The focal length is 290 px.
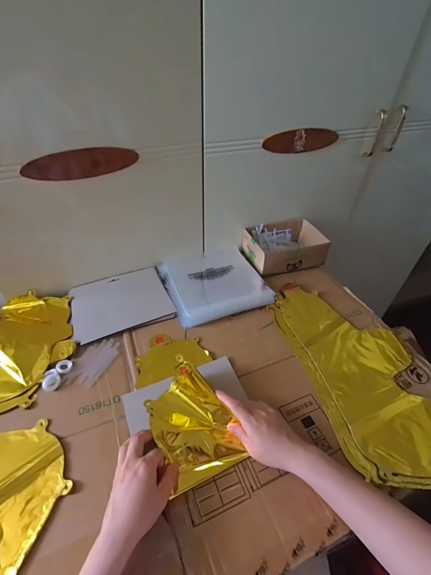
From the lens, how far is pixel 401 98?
0.683 metres

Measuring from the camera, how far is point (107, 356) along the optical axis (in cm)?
54.0

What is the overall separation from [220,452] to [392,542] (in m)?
0.224

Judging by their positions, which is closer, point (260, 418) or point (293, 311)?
point (260, 418)

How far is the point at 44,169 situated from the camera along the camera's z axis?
50.4 centimetres

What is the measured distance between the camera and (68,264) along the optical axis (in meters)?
0.866

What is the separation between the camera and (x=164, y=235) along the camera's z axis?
2.405ft

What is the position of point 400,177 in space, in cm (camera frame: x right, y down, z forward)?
(72.9, -43.3, 113.7)

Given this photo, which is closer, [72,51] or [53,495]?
[53,495]

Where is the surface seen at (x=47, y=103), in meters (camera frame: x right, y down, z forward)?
(-0.551, -0.605, 0.951)

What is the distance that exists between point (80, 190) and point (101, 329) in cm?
48.3

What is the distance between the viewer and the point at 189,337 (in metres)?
0.580

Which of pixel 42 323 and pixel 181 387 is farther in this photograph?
pixel 42 323

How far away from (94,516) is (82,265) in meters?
0.676

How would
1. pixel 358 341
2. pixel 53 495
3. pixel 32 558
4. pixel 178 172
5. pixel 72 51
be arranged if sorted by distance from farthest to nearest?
pixel 72 51 → pixel 178 172 → pixel 358 341 → pixel 53 495 → pixel 32 558

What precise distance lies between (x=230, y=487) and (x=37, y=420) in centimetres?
31.2

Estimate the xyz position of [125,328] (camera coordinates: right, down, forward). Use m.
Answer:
(-0.183, 0.084, 0.589)

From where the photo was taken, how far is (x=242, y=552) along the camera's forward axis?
13.88 inches

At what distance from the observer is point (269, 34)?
750 millimetres

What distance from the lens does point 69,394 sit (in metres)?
0.487

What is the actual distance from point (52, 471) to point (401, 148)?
4.501 ft

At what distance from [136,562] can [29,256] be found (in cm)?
74.2

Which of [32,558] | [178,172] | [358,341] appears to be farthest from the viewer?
[178,172]
